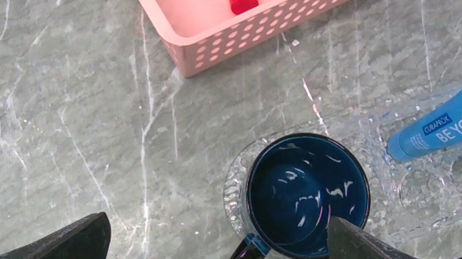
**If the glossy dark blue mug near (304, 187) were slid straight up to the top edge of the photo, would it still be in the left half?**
No

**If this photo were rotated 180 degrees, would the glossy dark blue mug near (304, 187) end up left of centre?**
Yes

